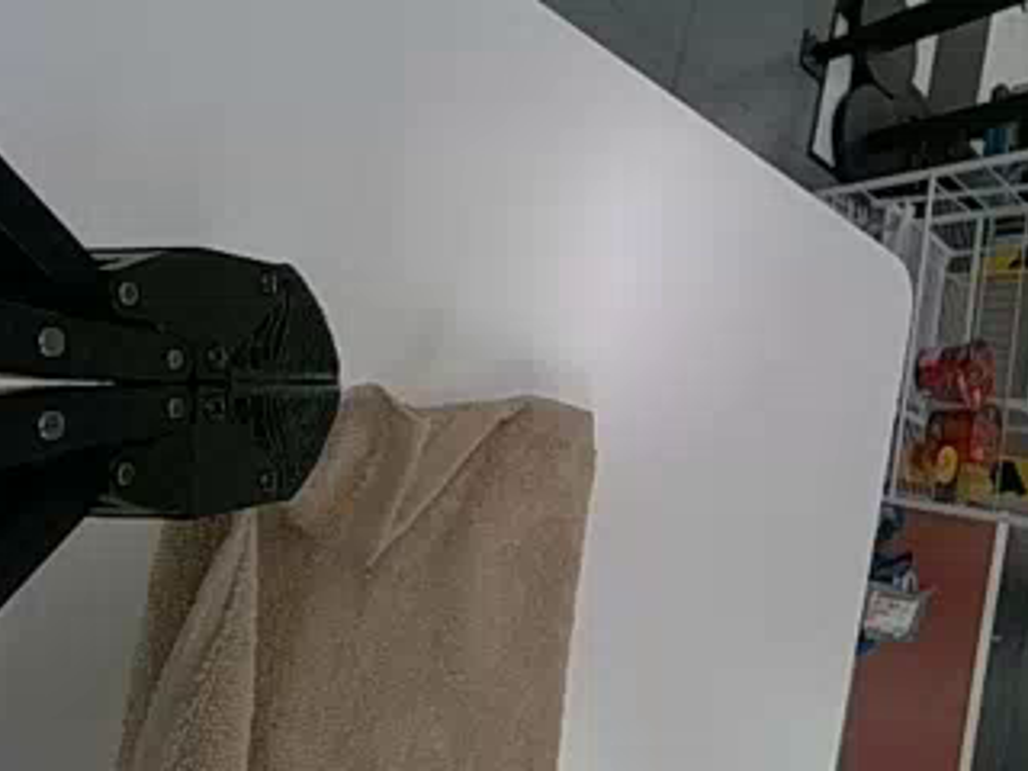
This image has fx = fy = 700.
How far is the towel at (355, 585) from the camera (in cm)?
30.3
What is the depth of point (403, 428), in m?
0.286
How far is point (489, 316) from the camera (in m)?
0.327
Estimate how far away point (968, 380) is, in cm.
134.4
